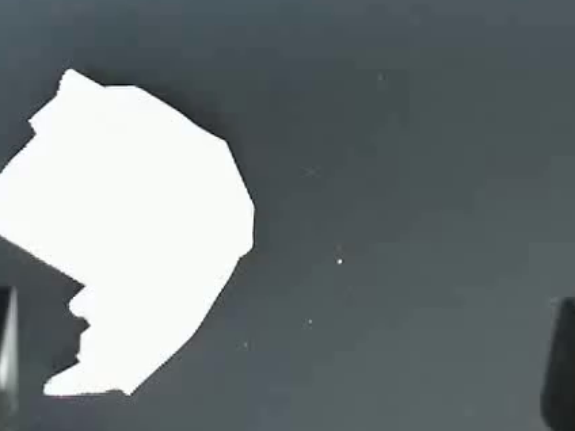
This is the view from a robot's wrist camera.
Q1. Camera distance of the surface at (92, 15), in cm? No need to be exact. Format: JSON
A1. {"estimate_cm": 57}

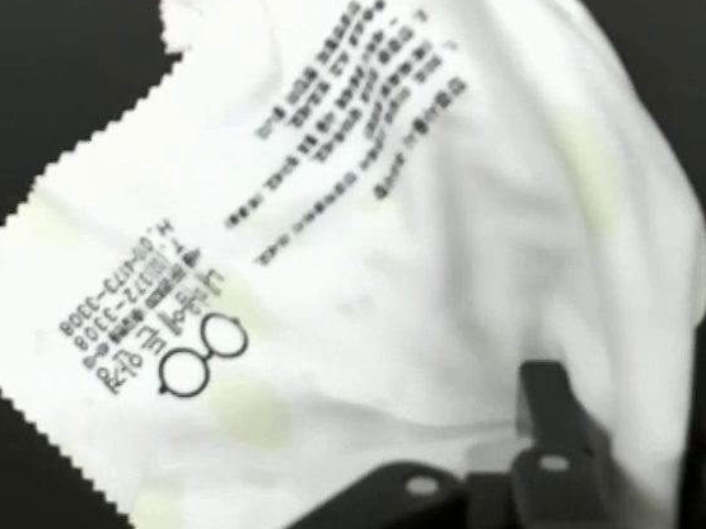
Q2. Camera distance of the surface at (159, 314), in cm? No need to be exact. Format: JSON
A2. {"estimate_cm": 19}

